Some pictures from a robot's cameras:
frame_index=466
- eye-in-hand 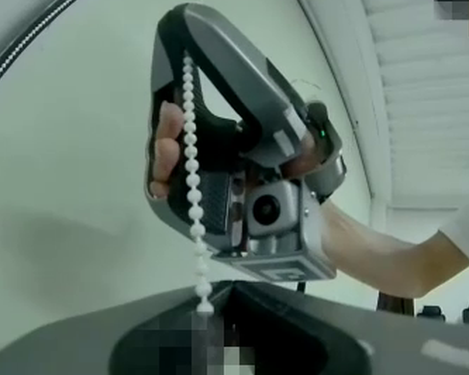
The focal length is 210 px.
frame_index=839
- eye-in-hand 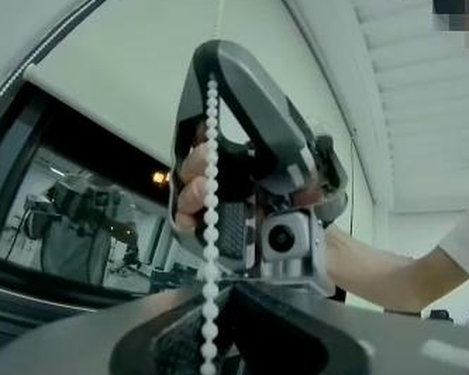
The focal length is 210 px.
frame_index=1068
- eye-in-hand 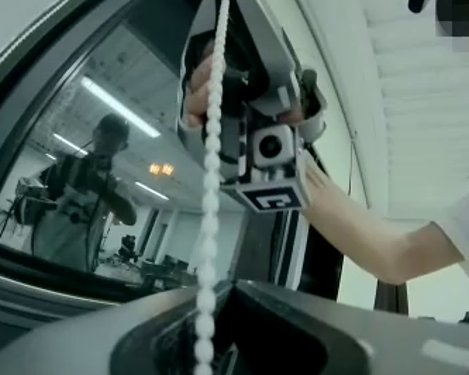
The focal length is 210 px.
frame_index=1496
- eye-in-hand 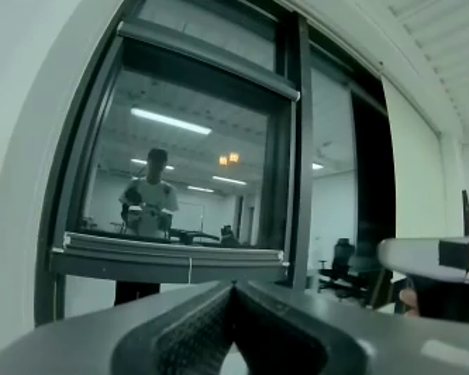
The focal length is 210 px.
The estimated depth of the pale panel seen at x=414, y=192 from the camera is 127.8 centimeters.
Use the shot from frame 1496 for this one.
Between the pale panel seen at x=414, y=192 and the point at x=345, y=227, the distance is 63.8 centimeters.
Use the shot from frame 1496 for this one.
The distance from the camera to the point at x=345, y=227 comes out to 126.8 centimeters.
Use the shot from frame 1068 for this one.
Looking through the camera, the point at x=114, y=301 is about 30.5 centimeters away.
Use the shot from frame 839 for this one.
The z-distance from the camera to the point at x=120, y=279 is 32.3 centimeters.
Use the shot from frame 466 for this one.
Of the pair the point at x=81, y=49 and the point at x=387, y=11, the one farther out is the point at x=387, y=11.
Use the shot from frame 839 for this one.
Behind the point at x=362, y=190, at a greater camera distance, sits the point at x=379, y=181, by 38.5 centimeters.
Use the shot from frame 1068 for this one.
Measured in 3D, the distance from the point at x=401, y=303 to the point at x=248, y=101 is 303.6 centimeters.
